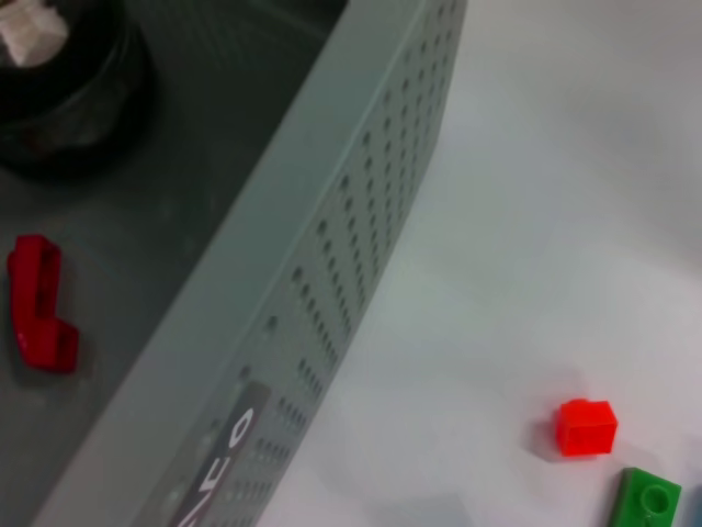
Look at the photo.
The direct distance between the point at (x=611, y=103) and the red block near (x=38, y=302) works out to 22 centimetres.
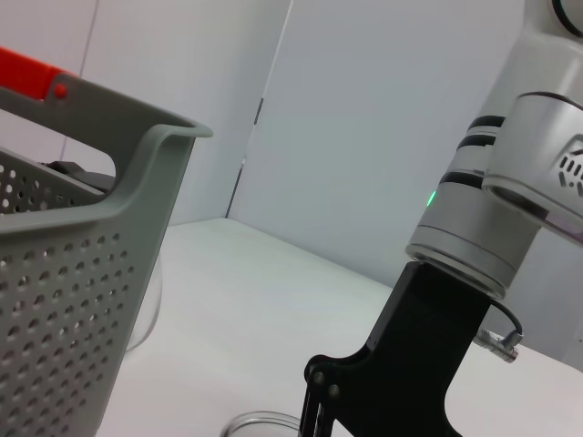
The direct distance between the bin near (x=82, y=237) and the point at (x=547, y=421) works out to 49 centimetres.
